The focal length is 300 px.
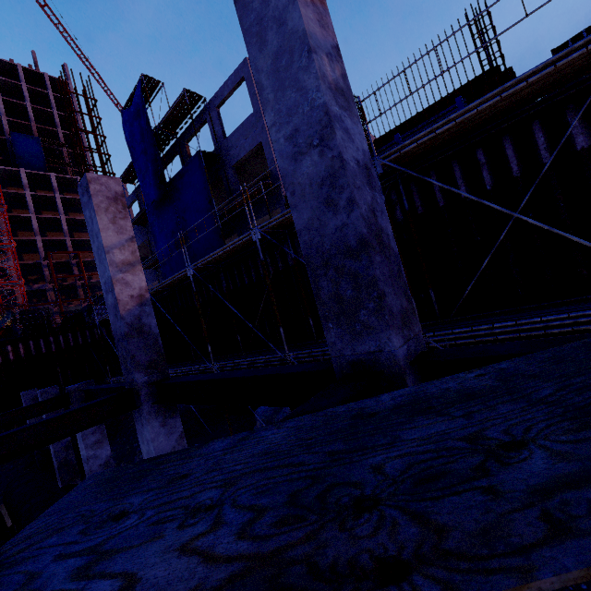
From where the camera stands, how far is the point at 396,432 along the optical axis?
4.12 feet

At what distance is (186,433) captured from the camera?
12664 mm

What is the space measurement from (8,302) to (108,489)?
64.6m

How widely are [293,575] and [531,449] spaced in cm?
80

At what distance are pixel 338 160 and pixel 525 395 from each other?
1.91m

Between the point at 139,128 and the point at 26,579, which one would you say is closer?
the point at 26,579

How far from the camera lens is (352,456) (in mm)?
1165

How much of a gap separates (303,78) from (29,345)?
2362 centimetres

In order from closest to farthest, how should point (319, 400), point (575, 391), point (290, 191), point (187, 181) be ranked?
point (575, 391) → point (319, 400) → point (290, 191) → point (187, 181)

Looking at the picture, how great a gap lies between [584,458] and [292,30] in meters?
3.14

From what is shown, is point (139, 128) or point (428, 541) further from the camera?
point (139, 128)

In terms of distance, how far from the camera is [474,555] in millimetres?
646

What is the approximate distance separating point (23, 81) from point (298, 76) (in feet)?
275

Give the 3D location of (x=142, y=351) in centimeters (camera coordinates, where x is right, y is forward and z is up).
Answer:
(-290, 560, -106)

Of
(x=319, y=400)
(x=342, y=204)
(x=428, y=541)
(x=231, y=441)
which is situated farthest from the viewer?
(x=342, y=204)

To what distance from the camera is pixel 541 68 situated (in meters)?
4.73

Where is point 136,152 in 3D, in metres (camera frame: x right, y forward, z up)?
(-11.88, 22.05, 10.64)

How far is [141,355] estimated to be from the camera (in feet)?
18.3

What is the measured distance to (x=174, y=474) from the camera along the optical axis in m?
1.43

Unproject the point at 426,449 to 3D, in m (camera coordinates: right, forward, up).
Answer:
(0.48, 1.08, -0.56)

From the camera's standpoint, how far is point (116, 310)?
218 inches

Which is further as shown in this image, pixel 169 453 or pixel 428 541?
pixel 169 453

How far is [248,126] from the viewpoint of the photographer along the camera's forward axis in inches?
685
